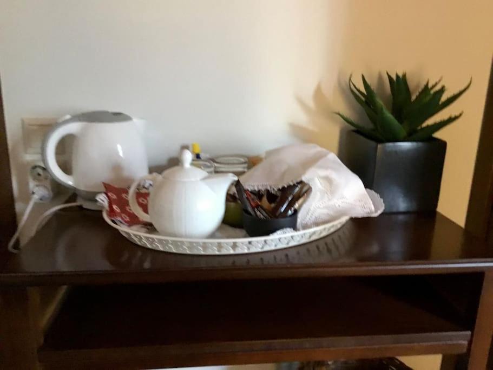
the white oval tray seen at (226, 243) length: 1.3 feet
the white electric kettle seen at (98, 153) - width: 0.6 feet
distance between the white power cord seen at (34, 198) and the dark gray planter pot seen at (399, 170): 2.5 feet
farther from lens, the white ceramic teapot seen at (184, 199) or the dark gray planter pot seen at (399, 170): the dark gray planter pot
